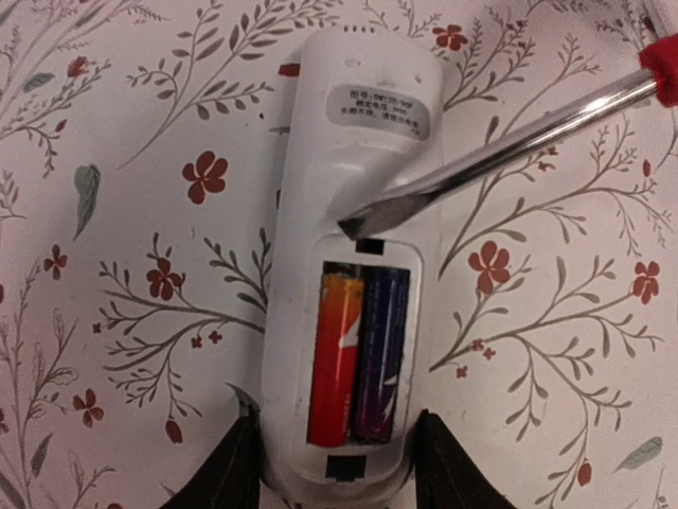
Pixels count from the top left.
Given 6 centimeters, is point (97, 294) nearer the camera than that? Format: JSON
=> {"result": false}
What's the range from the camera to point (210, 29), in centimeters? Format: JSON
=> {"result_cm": 11.9}
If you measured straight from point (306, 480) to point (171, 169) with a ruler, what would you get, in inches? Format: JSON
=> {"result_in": 4.1}
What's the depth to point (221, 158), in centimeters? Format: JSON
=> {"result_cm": 11.1}
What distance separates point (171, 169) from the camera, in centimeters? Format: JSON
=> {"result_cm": 11.1}
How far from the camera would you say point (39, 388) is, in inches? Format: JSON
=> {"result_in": 4.0}
